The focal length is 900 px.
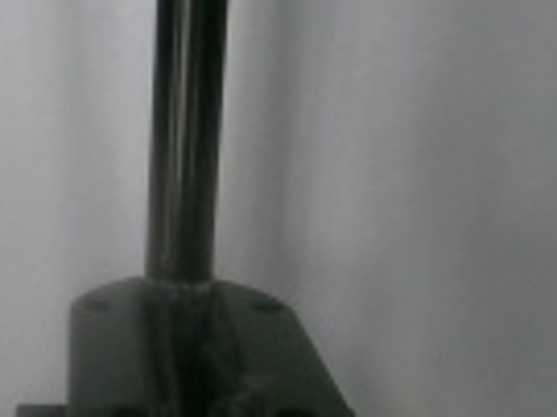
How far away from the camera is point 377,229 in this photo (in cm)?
13.8

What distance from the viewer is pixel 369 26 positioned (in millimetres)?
136

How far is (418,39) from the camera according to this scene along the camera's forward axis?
0.14 meters

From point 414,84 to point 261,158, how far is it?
24 millimetres

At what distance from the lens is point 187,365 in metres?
0.09

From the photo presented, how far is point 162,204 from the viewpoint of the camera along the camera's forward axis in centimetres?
8.9

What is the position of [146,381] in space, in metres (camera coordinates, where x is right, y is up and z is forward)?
(-0.012, -0.016, 0.081)

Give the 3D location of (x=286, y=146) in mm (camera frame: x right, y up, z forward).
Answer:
(1, 9, 135)

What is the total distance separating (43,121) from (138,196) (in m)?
0.02

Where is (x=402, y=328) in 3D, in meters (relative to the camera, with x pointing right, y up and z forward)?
(0.018, -0.018, 0.139)

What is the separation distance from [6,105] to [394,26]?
0.06 metres

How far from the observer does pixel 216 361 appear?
87 mm

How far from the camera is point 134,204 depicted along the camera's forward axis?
133mm

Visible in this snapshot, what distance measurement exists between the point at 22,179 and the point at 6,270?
1.4 cm

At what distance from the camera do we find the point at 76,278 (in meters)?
0.13

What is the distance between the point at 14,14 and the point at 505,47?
7.0cm

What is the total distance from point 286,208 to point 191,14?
55 millimetres

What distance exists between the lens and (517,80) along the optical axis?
5.46 inches
